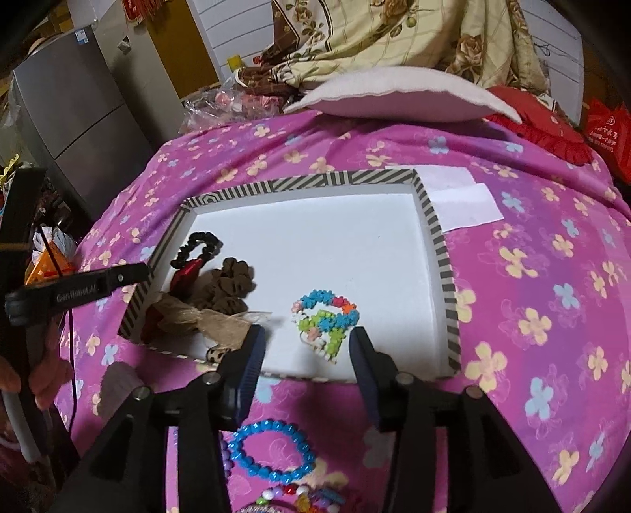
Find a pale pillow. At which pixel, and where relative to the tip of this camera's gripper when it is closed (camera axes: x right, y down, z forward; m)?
(394, 95), offset (0.148, -0.324, 0.171)

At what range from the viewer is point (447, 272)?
16.8 centimetres

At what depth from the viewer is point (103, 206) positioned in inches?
37.45

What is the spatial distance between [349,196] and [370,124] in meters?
0.245

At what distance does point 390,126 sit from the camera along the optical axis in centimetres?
36.6

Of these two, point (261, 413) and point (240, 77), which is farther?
point (240, 77)

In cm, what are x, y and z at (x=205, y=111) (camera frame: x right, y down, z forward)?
(-35.8, -57.4, 68.0)

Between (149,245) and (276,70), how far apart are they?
29.84 inches

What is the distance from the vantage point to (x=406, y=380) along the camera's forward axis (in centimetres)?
7.3

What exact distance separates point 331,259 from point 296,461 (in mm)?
190

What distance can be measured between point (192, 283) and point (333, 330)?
0.156 metres

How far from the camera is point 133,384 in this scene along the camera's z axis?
0.596ft

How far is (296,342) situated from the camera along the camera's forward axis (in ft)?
0.658

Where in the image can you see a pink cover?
(532, 276)

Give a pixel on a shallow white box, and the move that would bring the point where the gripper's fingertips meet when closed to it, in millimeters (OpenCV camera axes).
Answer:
(442,253), offset (116, -51, 51)

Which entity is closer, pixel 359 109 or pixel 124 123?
pixel 359 109

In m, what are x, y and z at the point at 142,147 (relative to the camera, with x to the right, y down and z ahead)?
(-0.981, -0.739, 1.077)

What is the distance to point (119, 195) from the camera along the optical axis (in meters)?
0.582

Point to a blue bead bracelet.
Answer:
(272,454)

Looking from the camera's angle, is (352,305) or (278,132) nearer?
(352,305)

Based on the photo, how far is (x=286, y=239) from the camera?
27.5 centimetres
